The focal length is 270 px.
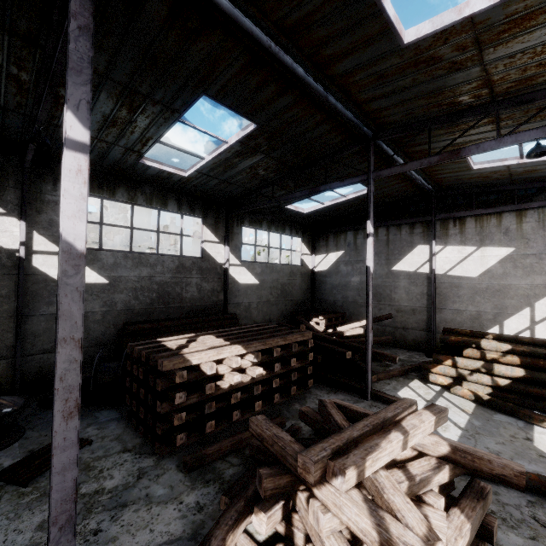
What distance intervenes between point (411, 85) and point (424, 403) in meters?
9.04

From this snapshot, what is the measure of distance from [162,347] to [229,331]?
297 centimetres

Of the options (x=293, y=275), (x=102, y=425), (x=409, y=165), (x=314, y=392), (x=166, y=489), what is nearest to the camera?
(x=166, y=489)

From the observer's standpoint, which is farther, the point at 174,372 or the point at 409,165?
the point at 409,165

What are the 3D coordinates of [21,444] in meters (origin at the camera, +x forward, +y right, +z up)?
(6.16, -5.67, -3.88)

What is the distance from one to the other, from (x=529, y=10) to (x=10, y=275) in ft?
45.6

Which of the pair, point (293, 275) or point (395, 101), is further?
point (293, 275)

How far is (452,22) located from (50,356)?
13746 millimetres

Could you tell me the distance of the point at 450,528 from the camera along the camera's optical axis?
3.28 metres

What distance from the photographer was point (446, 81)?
629 cm

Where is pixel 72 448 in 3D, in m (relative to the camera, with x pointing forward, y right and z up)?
(3.21, -2.36, -2.06)

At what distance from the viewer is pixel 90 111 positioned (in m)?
3.33

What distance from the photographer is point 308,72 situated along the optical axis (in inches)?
254

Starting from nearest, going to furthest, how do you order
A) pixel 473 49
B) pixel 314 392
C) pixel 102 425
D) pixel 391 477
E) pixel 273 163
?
pixel 391 477 → pixel 473 49 → pixel 102 425 → pixel 314 392 → pixel 273 163

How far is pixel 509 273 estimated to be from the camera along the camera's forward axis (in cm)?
1253

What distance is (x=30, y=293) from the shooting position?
8.98 m

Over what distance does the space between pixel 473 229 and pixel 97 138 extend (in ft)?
53.6

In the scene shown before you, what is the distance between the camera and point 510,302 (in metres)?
12.5

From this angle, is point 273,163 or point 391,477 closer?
point 391,477

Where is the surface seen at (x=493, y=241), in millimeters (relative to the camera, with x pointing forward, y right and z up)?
(12969, 10476, 1479)

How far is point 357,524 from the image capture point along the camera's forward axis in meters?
2.57

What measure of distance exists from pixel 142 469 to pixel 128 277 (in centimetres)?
754

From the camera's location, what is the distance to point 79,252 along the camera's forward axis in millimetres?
3270
